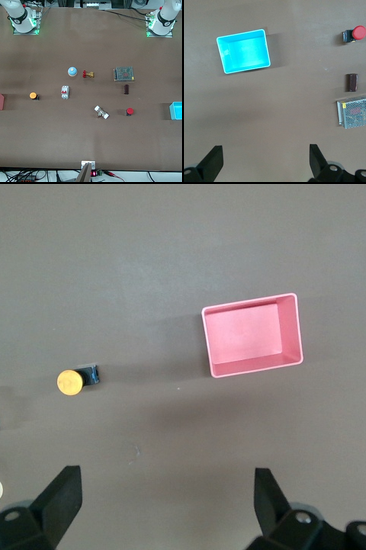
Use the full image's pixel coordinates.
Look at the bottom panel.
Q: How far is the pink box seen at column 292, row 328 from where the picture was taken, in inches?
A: approx. 18.2 in
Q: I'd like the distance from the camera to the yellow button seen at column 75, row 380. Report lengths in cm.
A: approx. 44.5 cm
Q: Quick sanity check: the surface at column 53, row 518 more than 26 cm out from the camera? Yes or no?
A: no
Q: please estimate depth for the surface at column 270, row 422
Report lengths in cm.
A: approx. 54.1 cm
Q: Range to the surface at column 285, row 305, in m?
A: approx. 0.470 m
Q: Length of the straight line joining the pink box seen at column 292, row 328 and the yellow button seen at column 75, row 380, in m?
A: approx. 0.345 m
